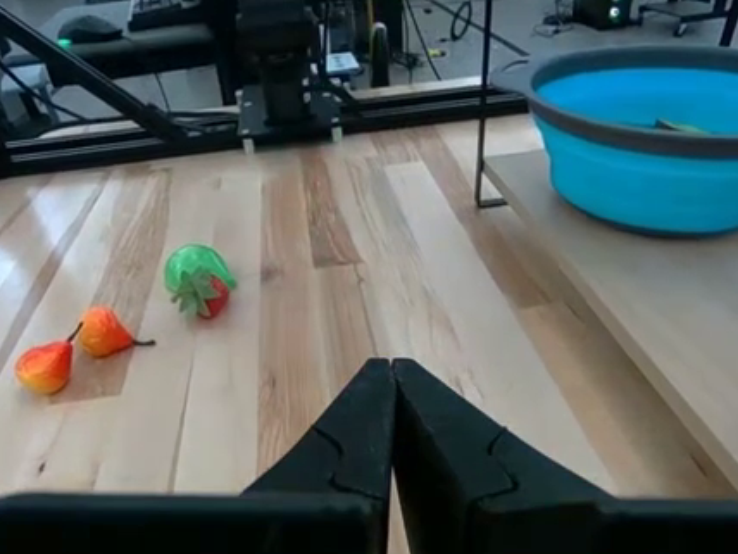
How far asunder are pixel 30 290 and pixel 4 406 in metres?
0.138

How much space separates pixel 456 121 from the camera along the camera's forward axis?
2.337ft

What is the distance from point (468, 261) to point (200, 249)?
0.213 meters

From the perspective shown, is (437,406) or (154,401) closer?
(437,406)

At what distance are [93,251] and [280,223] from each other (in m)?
0.171

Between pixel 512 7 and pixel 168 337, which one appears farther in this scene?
pixel 512 7

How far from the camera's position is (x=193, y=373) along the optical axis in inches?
14.13

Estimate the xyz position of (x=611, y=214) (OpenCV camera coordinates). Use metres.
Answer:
(0.155, -0.040, 0.370)

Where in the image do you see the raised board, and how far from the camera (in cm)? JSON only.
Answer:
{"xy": [683, 318], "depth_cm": 30.7}

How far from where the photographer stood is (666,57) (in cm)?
44.8

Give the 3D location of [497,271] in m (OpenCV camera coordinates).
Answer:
(0.098, -0.004, 0.436)

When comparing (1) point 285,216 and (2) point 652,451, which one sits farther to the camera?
(1) point 285,216

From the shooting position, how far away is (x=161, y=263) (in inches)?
18.68

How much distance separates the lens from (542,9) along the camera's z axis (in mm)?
4676

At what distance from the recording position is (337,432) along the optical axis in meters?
0.073

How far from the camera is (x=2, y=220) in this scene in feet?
1.853

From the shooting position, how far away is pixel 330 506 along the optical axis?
0.115 ft

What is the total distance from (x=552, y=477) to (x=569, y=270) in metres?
0.313
